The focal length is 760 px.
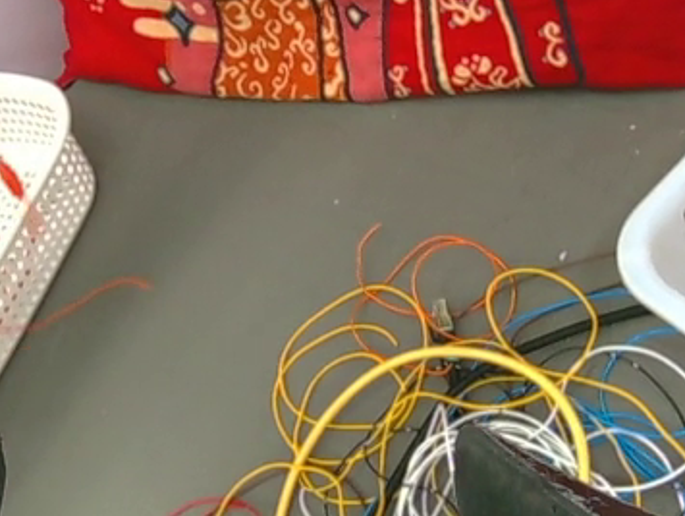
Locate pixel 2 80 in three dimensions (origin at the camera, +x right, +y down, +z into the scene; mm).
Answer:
(-300, -158, 654)

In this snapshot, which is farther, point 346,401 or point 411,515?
point 346,401

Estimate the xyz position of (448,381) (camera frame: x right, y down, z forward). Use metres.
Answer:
(0.065, 0.078, 0.477)

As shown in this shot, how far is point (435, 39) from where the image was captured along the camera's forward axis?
1.867 ft

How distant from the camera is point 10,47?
2.545 ft

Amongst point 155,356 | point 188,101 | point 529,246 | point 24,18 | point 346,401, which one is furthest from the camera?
point 24,18

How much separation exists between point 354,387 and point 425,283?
0.307ft

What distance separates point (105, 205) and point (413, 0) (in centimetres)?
30.7

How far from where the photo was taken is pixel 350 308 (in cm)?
53.2

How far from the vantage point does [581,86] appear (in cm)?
56.0

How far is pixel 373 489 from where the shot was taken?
45.6cm

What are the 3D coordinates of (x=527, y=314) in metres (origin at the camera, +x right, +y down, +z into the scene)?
(0.115, 0.036, 0.492)

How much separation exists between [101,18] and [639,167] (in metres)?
0.476

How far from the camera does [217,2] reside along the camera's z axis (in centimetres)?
64.1

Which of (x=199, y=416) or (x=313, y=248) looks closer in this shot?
(x=199, y=416)

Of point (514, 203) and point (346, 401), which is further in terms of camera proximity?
point (514, 203)

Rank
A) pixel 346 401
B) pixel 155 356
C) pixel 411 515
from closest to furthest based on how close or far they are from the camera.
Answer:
1. pixel 411 515
2. pixel 346 401
3. pixel 155 356

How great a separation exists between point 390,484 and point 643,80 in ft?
1.040

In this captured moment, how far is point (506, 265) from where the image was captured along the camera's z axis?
51.5 centimetres

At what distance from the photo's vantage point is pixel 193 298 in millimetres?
576

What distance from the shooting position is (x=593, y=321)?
46.9 centimetres

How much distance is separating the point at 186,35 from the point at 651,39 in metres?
0.366

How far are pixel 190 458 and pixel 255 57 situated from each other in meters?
0.341
